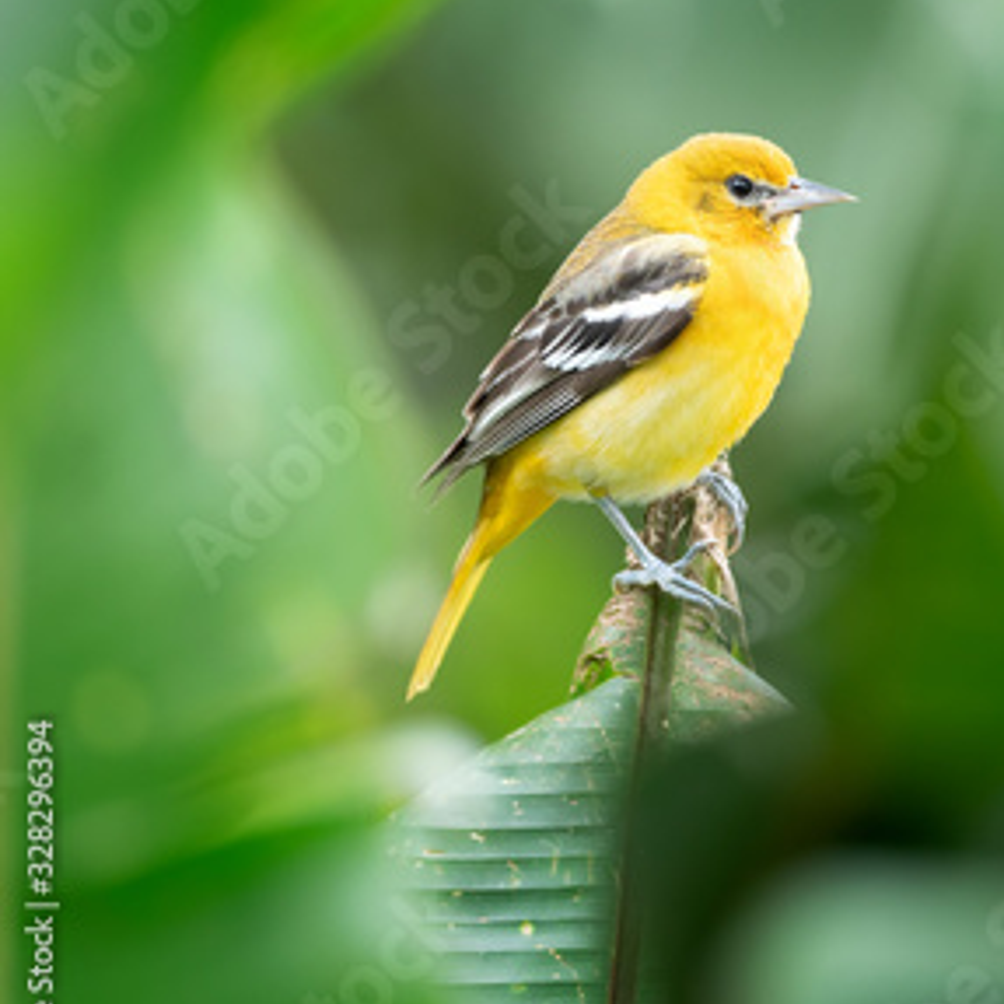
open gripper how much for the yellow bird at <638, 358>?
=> It's about 5.7 centimetres across.
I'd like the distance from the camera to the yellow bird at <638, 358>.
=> Around 89.2 centimetres.
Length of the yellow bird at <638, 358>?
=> Probably 15.7 centimetres.
